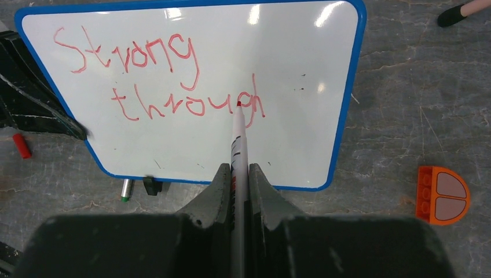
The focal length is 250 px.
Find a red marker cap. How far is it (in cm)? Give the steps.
Pixel: (19, 141)
Opposite edges: (16, 133), (27, 158)
Span in the image = sqrt((27 - 16)**2 + (158 - 133)**2) = 27 px
Real span ~ 4.6 cm
Depth = focal length * real span / span in the image = 250 * 4.6 / 27 = 42.6 cm
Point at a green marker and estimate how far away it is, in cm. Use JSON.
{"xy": [128, 182], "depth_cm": 36.0}
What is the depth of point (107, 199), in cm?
37.0
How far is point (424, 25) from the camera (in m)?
0.324
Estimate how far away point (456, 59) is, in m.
0.313
